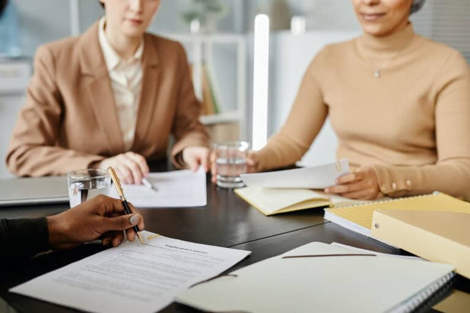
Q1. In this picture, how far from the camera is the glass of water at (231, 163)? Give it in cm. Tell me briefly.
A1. About 159 centimetres.

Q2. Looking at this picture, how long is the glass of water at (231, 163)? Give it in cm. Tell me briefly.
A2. About 10 centimetres, I think.

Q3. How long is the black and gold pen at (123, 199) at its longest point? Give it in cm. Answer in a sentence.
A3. I'd guess 14 centimetres.

